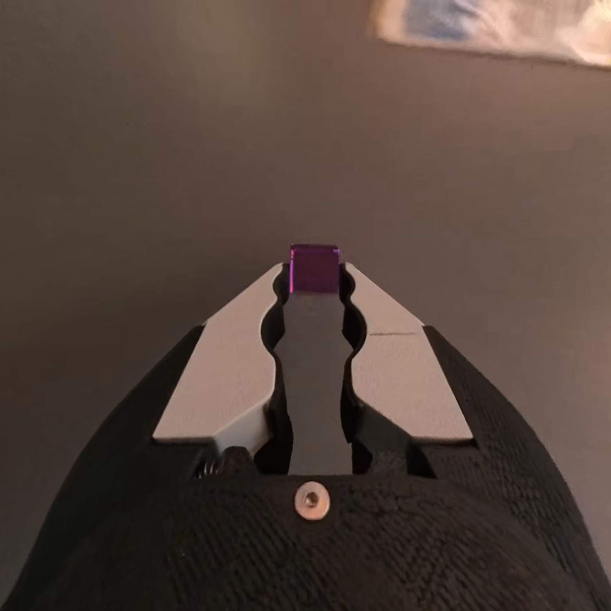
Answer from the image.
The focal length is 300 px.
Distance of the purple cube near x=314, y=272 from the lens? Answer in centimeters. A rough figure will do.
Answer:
Approximately 14 cm.
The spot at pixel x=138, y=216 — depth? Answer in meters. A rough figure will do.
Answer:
Approximately 0.21 m.
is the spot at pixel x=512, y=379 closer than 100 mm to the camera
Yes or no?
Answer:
No.
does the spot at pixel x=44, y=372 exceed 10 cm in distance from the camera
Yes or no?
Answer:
Yes.
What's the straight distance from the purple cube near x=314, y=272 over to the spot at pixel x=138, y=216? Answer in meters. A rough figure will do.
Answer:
Approximately 0.15 m.
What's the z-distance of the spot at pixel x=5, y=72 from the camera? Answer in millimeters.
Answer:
Approximately 234 mm.
